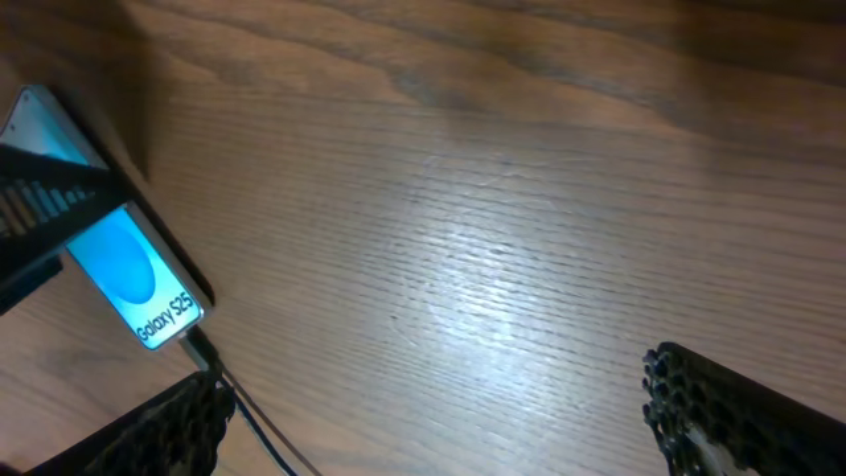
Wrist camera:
The side of the gripper that the phone at (122, 251) is on is the left.
The forward offset of the phone at (122, 251) from the gripper's fingertips along the tool axis is 0.13 m.
